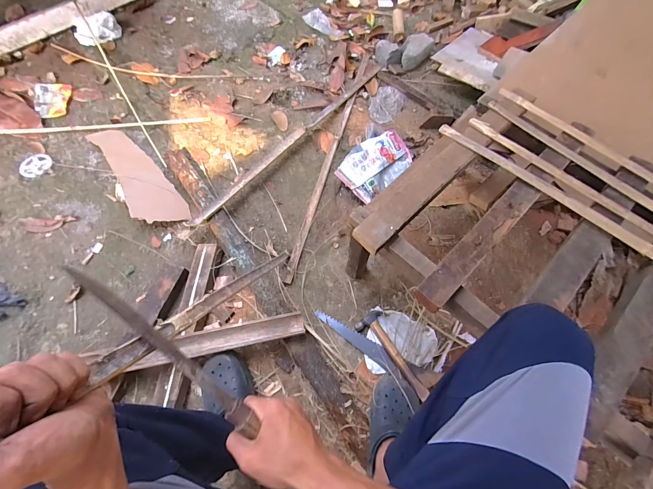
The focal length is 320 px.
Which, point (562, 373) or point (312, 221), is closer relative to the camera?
point (562, 373)

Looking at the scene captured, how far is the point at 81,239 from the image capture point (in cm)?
97.1

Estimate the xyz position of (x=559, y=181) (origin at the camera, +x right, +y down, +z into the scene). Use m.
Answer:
(0.514, -0.140, 0.698)

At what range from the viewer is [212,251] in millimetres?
909

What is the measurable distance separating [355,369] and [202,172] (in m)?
0.78

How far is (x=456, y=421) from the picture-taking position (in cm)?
40.9

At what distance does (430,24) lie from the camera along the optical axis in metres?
1.40

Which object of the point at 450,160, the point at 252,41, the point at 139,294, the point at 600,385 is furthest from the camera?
the point at 252,41

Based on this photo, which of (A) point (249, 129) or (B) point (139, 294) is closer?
(B) point (139, 294)

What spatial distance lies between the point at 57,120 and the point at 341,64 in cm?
109.8

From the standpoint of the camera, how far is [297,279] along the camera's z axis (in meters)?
0.92

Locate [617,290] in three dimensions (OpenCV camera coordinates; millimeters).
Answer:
(822, 131, 895)

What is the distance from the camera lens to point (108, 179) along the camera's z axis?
107.0cm

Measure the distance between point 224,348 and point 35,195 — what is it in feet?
2.80

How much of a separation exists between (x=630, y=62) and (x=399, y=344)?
134.8 centimetres

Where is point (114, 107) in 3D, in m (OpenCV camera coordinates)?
(-0.805, -0.522, 1.199)

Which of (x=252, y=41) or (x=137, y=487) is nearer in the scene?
(x=137, y=487)

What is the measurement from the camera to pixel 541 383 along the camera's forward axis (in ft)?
1.29

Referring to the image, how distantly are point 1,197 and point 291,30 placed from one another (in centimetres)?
125.7

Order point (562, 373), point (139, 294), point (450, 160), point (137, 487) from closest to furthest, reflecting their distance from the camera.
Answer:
point (137, 487) < point (562, 373) < point (450, 160) < point (139, 294)

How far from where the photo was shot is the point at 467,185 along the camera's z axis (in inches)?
41.12

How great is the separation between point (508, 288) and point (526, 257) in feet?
0.43

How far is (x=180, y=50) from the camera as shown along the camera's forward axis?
1355 millimetres
